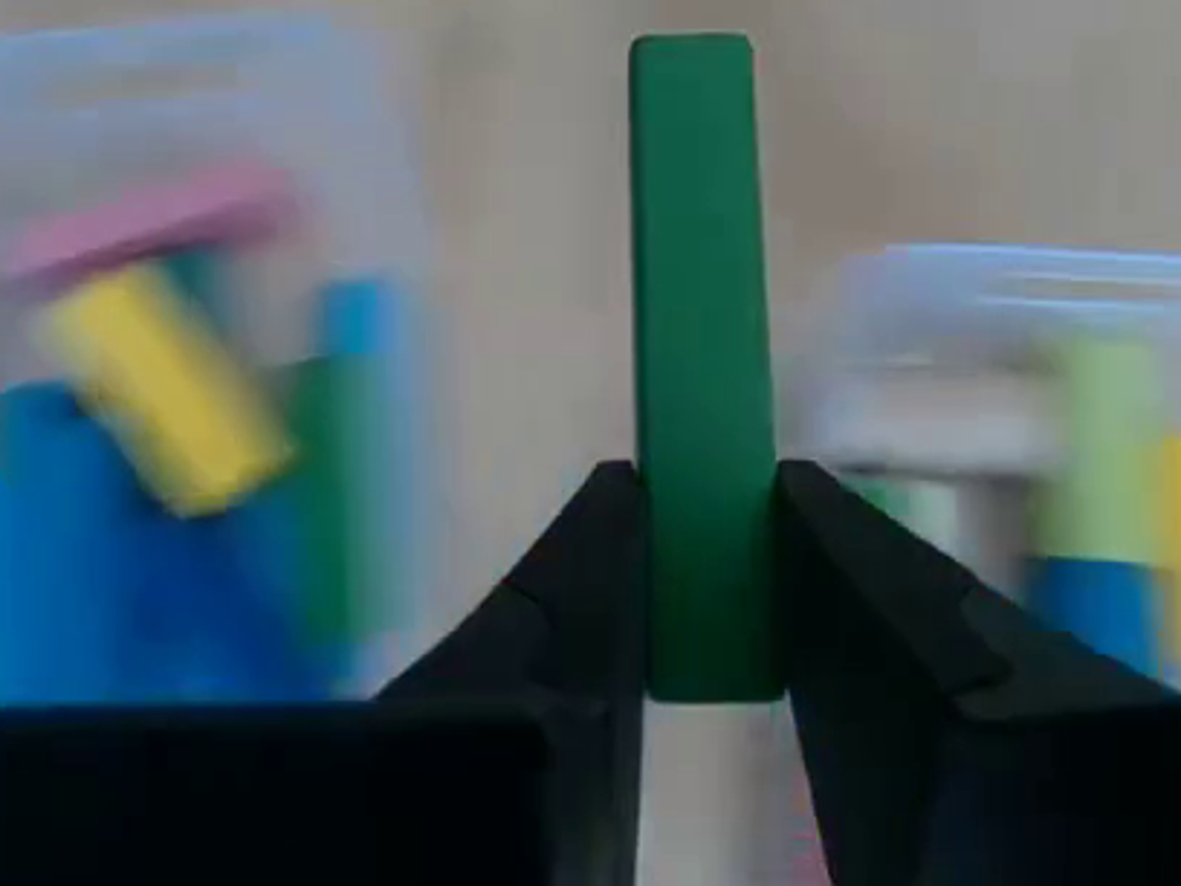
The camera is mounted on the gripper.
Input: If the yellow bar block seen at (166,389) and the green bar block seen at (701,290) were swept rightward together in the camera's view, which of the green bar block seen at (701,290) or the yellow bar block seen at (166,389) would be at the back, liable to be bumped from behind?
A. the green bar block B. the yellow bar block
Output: B. the yellow bar block
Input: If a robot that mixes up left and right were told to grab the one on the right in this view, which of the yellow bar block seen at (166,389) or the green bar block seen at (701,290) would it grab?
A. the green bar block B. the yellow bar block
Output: B. the yellow bar block
